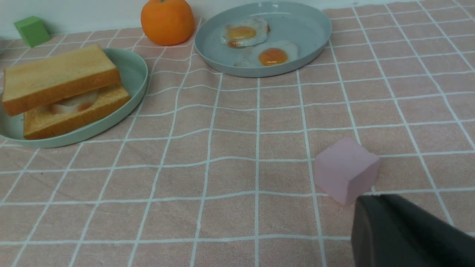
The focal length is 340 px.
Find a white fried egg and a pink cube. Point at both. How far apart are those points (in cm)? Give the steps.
White fried egg: at (72, 105), depth ≈ 37.5 cm
Pink cube: at (345, 168), depth ≈ 25.1 cm
Offset in the image plane ≈ 27.2 cm
Depth offset = 37.5 − 25.1 = 12.4 cm
Distance = √(offset in the image plane² + depth offset²) = √(27.2² + 12.4²) = 29.9 cm
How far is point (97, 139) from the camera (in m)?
0.366
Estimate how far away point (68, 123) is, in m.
0.370
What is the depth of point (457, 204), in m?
0.257
